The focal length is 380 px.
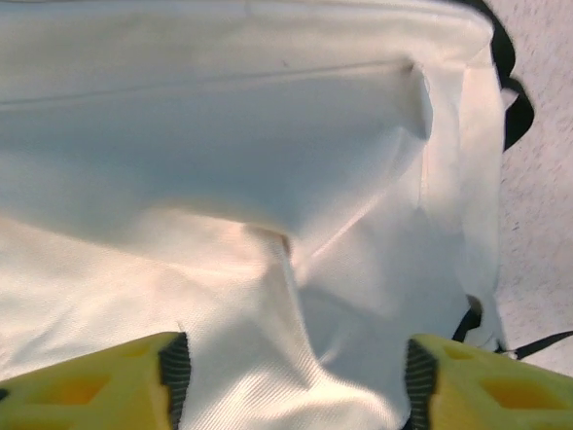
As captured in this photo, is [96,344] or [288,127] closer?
[96,344]

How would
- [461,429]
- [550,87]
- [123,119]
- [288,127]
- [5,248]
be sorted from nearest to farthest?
[461,429] < [5,248] < [123,119] < [288,127] < [550,87]

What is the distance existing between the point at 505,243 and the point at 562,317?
0.112 meters

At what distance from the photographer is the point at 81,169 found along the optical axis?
14.2cm

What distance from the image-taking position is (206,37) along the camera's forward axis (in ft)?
0.535

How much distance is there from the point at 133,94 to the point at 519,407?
0.543 feet

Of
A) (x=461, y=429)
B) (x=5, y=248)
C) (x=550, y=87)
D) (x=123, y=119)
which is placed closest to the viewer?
(x=461, y=429)

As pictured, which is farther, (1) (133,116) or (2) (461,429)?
(1) (133,116)

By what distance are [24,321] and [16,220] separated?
0.036 m

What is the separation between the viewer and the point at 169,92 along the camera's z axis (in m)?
0.165

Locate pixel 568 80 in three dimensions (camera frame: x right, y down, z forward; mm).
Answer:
(262, -125, 345)

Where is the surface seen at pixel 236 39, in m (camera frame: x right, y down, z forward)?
(-0.022, -0.078, 0.167)

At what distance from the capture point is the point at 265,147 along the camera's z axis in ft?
0.563

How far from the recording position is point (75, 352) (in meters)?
0.137

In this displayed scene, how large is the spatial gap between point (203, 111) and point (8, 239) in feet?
0.294

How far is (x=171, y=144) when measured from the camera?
6.24 inches

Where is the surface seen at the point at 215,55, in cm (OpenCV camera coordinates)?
(-3.2, -7.1, 16.8)

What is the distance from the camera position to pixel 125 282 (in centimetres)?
14.9

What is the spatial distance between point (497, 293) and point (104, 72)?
342mm

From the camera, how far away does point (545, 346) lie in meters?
0.359

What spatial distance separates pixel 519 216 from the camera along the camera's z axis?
13.19 inches
